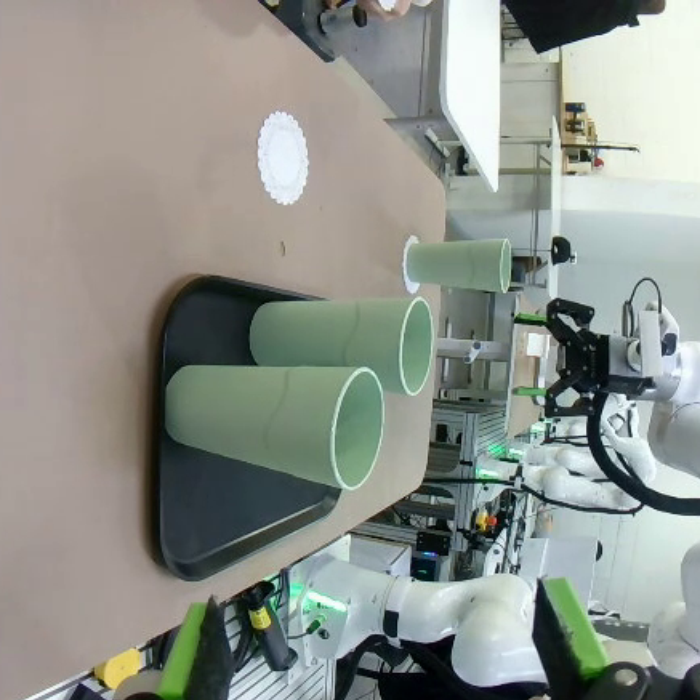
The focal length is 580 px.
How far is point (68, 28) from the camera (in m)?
0.290
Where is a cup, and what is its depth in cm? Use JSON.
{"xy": [306, 423], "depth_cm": 37.2}
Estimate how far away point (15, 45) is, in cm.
25.8
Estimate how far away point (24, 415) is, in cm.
31.6
